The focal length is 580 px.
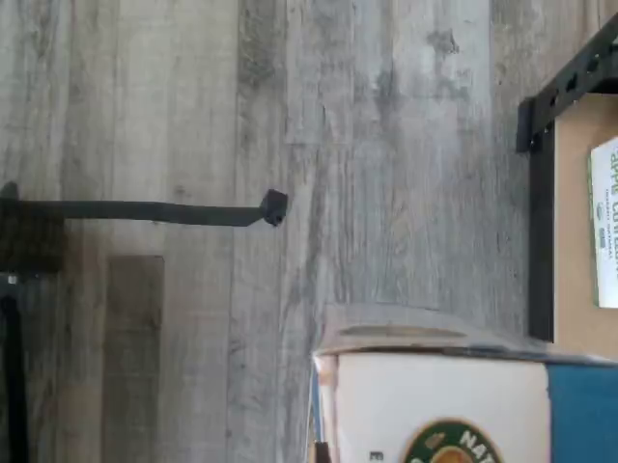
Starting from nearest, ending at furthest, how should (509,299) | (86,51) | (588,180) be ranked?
(588,180) → (509,299) → (86,51)

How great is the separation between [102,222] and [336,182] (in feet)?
0.763

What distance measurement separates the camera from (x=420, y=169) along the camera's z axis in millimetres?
559

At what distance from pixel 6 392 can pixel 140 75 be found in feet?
1.098

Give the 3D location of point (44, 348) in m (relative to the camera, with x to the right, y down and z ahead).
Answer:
(-0.263, 0.103, 0.567)

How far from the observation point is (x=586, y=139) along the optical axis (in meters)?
0.472

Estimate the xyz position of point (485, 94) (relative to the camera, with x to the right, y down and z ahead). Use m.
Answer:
(0.161, -0.142, 0.562)

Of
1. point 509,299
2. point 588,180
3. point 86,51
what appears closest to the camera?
point 588,180

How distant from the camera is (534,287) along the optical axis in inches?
20.47

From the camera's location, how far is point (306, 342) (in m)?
0.549

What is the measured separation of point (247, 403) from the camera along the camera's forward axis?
0.547 metres

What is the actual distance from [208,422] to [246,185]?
228mm

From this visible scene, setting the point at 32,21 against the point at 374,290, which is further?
the point at 32,21

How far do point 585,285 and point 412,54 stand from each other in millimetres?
270

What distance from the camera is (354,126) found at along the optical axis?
566 mm

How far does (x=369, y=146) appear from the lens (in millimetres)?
564

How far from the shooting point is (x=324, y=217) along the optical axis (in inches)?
22.03

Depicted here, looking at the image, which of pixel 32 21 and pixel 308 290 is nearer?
pixel 308 290

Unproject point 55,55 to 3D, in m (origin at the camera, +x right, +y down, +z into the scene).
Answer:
(-0.265, -0.189, 0.593)

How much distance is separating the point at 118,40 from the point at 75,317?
0.917ft

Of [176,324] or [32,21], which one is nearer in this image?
[176,324]

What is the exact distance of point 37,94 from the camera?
59.0 centimetres
